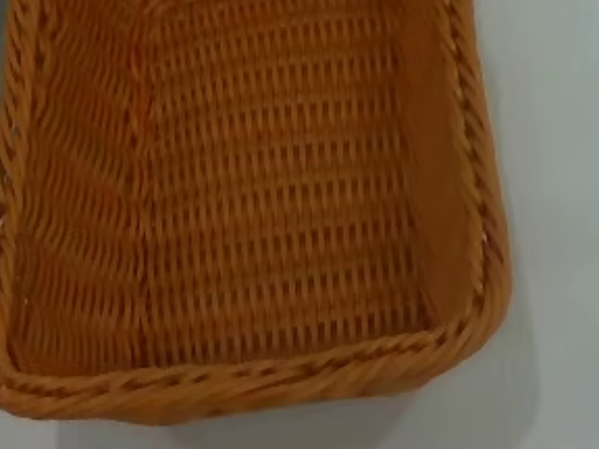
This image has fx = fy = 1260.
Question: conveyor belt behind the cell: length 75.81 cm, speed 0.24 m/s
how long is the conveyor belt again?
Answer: 75.81 cm

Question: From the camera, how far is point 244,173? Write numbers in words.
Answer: fifty-seven centimetres

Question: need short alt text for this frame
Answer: Empty woven basket on a pale surface

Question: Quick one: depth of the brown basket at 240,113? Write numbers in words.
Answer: fifty-nine centimetres

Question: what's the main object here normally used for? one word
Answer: Storage

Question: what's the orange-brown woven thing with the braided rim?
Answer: It's an empty wicker-style basket.

